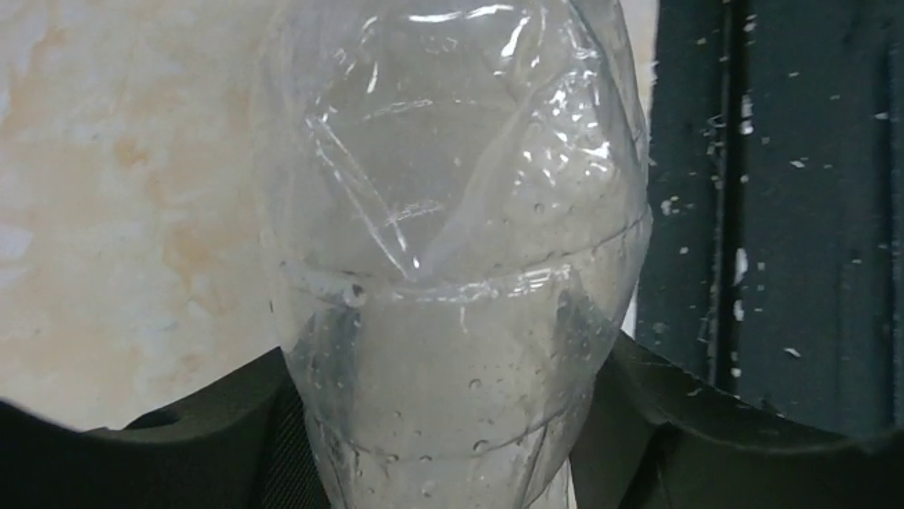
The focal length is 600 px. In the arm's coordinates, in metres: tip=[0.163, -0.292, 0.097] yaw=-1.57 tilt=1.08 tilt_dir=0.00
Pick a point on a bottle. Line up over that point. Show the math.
Bottle: at (452, 125)
Where the gripper would land: (460, 326)
Offset right in the image: about -0.001 m
Offset up in the image: about 0.017 m
Image right, in the arm's axes = (cos(yaw), sin(yaw)) = (cos(-1.57), sin(-1.57)) = (0.001, -1.000)
Image up, in the arm's axes = (-sin(yaw), cos(yaw)) = (1.000, 0.001)
Move = offset right * image right + offset up * image up = -0.001 * (0.001, -1.000) + 0.017 * (1.000, 0.001) = (0.017, 0.001) m
New position = tip + move = (0.163, -0.292) + (0.017, 0.001) = (0.180, -0.291) m
Distance to move = sqrt(0.017^2 + 0.001^2) = 0.017 m
Already lined up (within 0.02 m)? 0.017 < 0.02, so yes
